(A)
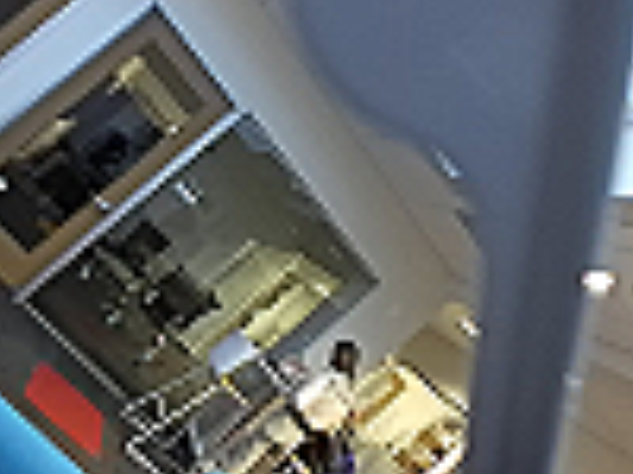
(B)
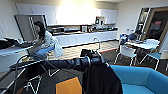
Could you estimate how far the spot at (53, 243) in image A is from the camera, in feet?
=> 14.1 feet
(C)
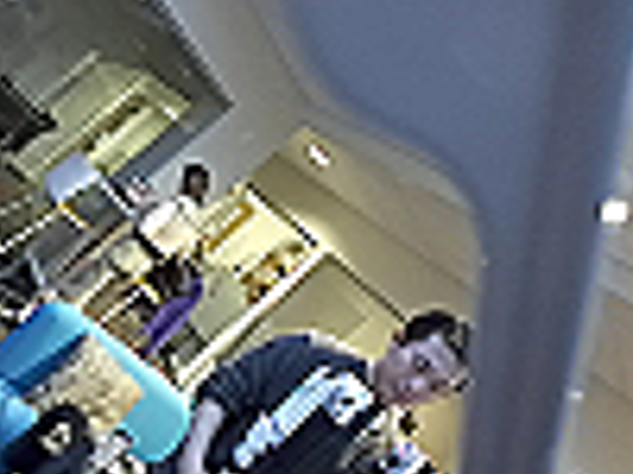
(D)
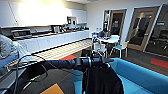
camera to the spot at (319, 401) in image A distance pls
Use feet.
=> 13.3 feet
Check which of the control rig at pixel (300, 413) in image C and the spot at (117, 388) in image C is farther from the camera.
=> The spot at (117, 388) in image C
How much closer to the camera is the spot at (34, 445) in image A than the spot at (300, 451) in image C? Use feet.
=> 0.7 feet
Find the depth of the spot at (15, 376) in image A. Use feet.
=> 10.6 feet
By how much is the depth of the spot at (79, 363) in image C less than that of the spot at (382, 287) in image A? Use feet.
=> 10.4 feet
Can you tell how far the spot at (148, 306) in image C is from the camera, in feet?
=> 14.5 feet
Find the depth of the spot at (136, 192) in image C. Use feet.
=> 14.1 feet
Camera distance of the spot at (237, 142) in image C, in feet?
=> 16.6 feet
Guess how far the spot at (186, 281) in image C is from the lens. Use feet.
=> 14.8 feet
